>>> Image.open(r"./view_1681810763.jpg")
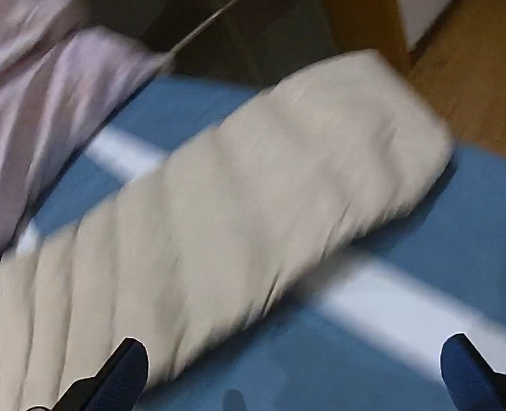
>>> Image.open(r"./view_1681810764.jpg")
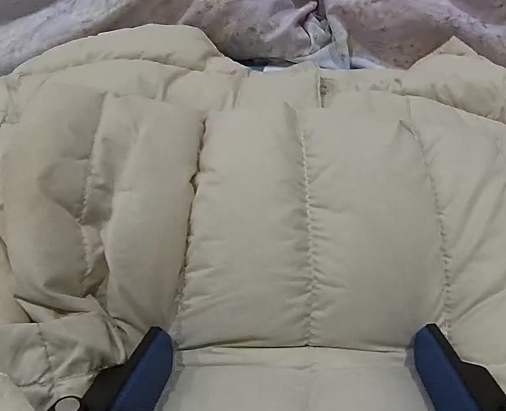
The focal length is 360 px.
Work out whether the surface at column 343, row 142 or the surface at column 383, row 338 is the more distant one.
surface at column 343, row 142
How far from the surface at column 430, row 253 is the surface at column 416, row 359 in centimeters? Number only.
4.5
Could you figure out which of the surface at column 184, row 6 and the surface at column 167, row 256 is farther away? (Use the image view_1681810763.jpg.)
surface at column 184, row 6
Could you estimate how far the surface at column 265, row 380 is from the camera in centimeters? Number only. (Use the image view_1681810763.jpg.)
13.3
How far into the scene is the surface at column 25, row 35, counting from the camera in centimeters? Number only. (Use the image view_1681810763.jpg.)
31.6
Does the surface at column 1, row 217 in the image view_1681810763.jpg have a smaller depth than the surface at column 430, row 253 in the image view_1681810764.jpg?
no
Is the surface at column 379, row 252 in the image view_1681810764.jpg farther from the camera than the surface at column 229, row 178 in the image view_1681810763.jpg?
no
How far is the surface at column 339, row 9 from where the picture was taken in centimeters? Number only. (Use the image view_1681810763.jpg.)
120.8
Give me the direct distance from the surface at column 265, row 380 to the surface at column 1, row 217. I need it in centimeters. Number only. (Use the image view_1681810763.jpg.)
34.3
